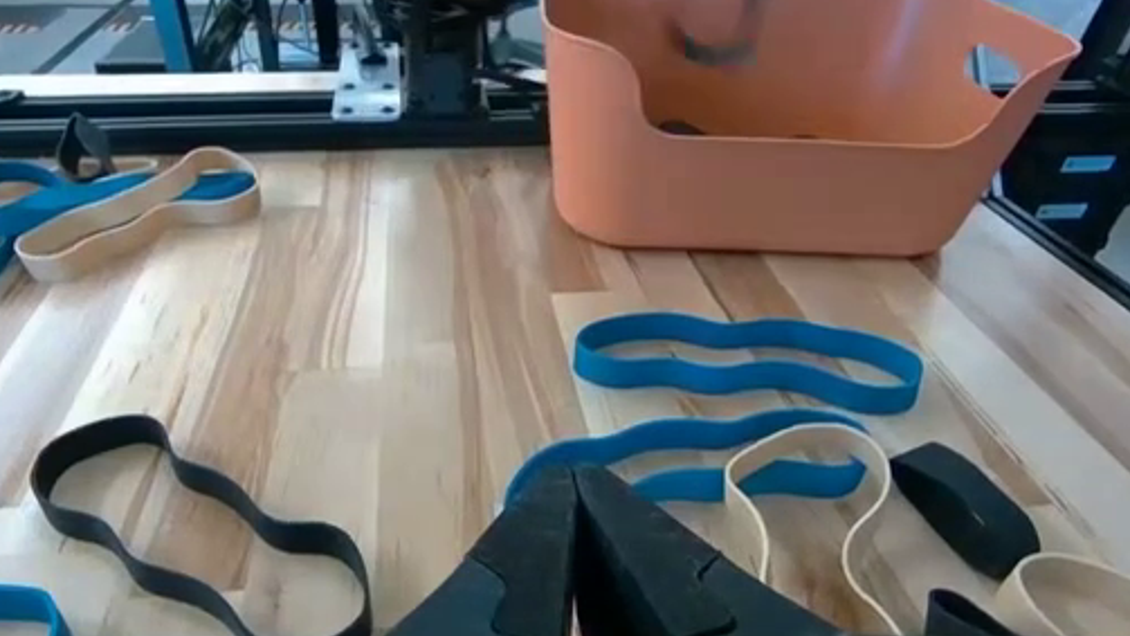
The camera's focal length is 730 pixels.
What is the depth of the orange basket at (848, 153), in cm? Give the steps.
Physical span ≈ 25.1 cm
Edges: (552, 105), (1028, 121)
Span in the image = √((1028 - 552)² + (121 - 105)²) = 476 px
Distance from the camera = focal length × physical span / span in the image = 730 × 25.1 / 476 = 38.5 cm
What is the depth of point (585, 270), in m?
0.412
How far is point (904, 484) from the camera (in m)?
0.284
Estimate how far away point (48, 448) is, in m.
0.283
